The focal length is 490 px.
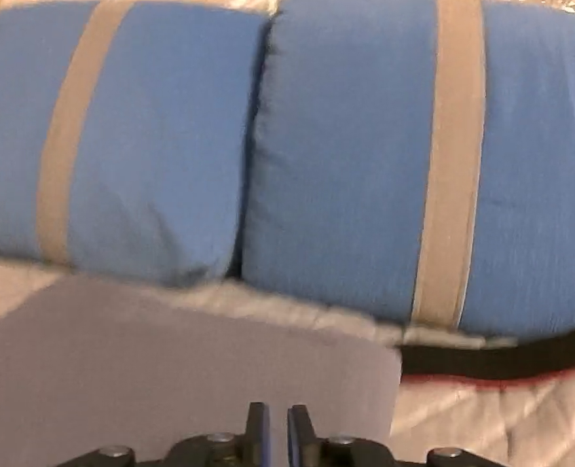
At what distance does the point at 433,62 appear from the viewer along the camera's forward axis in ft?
1.339

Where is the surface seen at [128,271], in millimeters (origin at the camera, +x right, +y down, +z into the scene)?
(-161, 36, 474)

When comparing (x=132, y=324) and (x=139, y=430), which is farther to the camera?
(x=132, y=324)

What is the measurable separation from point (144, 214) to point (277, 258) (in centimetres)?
13.6

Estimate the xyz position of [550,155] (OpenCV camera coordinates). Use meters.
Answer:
(0.224, -0.073, 0.371)

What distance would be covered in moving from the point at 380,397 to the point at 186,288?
0.261 m

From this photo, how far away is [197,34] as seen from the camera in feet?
1.615

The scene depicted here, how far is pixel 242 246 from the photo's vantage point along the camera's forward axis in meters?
0.478

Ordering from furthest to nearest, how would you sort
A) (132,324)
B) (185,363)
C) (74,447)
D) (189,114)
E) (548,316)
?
(189,114) → (548,316) → (132,324) → (185,363) → (74,447)

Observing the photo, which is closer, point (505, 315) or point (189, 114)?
point (505, 315)

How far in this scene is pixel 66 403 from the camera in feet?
0.754

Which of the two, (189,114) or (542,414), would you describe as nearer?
(542,414)

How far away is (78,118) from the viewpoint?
1.560 ft

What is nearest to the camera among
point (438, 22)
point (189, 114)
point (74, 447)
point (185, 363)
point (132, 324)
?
point (74, 447)

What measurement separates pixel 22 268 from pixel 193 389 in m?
0.360

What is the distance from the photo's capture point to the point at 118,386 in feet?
0.811

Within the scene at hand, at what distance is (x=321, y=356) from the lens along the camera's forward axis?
0.280 m

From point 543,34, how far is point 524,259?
0.720ft

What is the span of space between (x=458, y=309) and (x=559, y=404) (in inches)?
5.01

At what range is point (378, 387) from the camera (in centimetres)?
25.8

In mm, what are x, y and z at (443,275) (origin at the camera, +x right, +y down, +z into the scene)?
(132, 33, 395)

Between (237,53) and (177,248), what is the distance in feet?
0.709

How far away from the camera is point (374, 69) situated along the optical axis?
421mm
